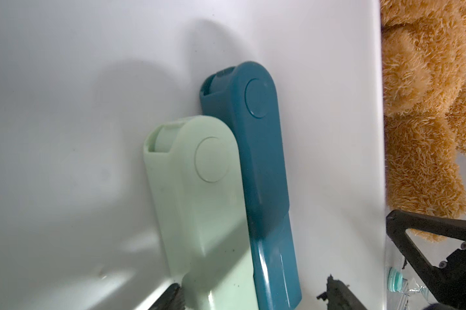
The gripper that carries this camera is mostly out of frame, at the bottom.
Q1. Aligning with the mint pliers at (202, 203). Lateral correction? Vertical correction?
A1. 1.9 cm to the left, 4.4 cm up

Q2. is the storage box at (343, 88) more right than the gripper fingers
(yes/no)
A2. yes

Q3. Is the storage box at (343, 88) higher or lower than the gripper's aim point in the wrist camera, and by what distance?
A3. 7.7 cm up

